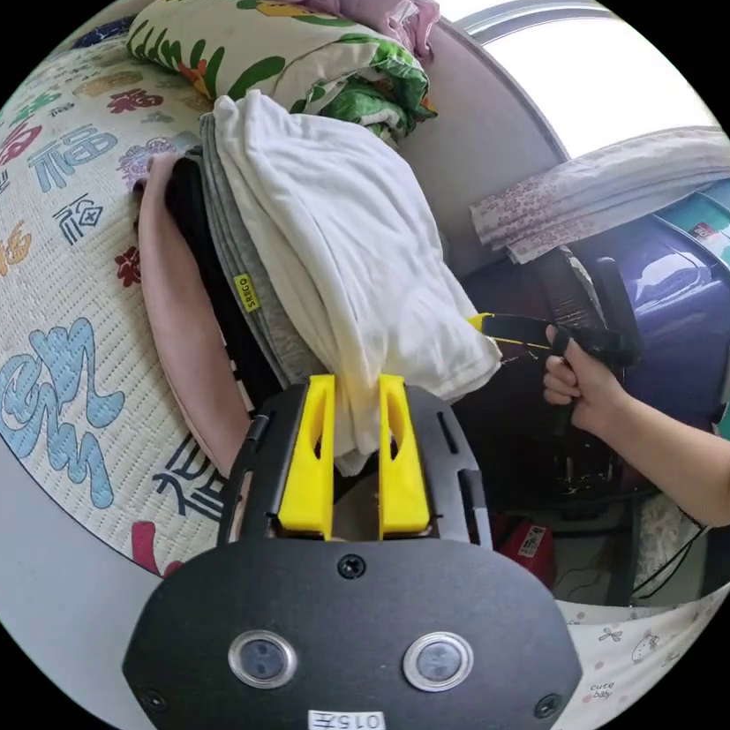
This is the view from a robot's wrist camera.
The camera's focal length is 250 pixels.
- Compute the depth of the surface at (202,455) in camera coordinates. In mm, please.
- ~122 mm
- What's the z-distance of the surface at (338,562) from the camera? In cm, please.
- ~4.5 cm
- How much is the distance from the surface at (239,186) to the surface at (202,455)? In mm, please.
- ~149 mm
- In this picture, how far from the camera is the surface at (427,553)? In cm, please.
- ~4.7 cm
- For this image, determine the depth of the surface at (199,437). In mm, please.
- ~113 mm
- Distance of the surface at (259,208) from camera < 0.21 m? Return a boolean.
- True
